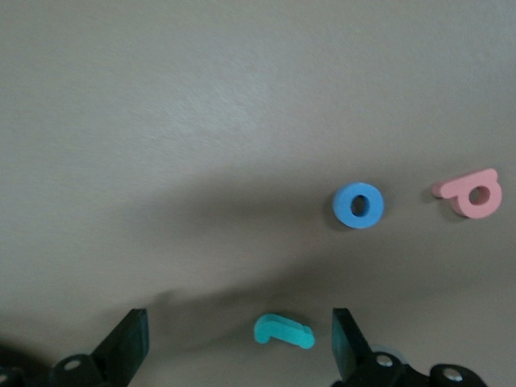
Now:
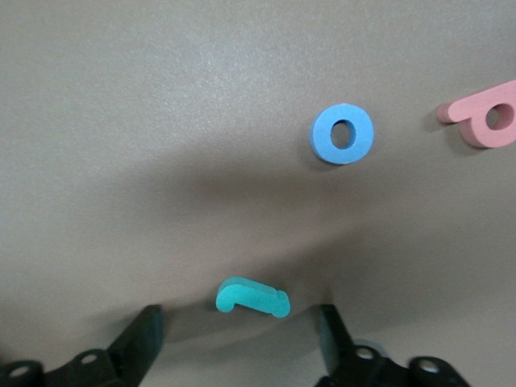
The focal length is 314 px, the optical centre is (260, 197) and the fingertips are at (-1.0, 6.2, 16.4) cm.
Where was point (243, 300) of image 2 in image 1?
[276, 334]
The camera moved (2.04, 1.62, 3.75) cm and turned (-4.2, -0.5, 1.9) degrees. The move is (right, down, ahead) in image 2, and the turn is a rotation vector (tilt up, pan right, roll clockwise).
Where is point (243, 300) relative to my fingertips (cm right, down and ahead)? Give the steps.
Same point in image 1: (276, 334)
Lens distortion: small
With the camera's turn undone = (276, 334) rotated by (4.2, 0.5, -1.9) degrees = (282, 307)
Shift in x = 282 - 243 = 39 px
Pixels from centre = 282 - 260 = 22 px
Depth = (focal length · move right - pixels from centre · move ahead) / shift = (314 · 2.04 - 22 · 3.75) / 39 = (640.56 - 82.5) / 39 = 558.06 / 39 = 14.3 cm
Right of the camera = (x - centre x) · depth / focal length = (243 - 260) · 14.3 / 314 = -0.8 cm
Down from the camera = (y - centre y) · depth / focal length = (300 - 197) · 14.3 / 314 = 4.7 cm
From the fingertips = (right, down, depth) - fingertips = (-0.8, 4.7, 14.3) - (-1.0, 6.2, 16.4) = (0.2, -1.5, -2.1) cm
Would closing now pinch that exact spot? maybe
